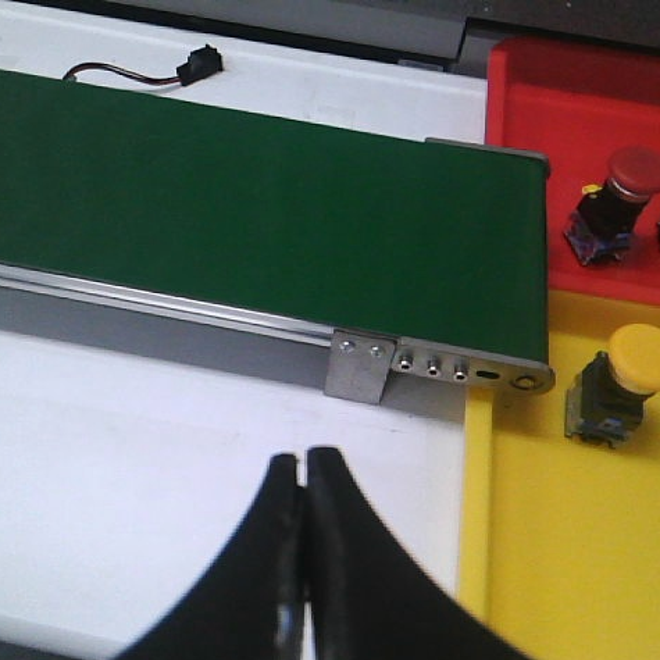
Question: If the camera had to face the yellow tray seen at 605,556 squarely, which way would it rotate, right or left?
Answer: right

Question: With y measured upward from the image's bottom edge, which of the red button seen at 639,170 or the yellow button seen at 648,360 comes first when sorting by y ascending?
Answer: the yellow button

Question: If the gripper shifted slightly left, as seen from its camera, would its distance to the red button seen at 639,170 become smaller or larger?
Answer: larger

Question: Compared with the spot now at the image centre, does the yellow button seen at 648,360 slip out of the picture earlier or later when the camera turns right?
Answer: later

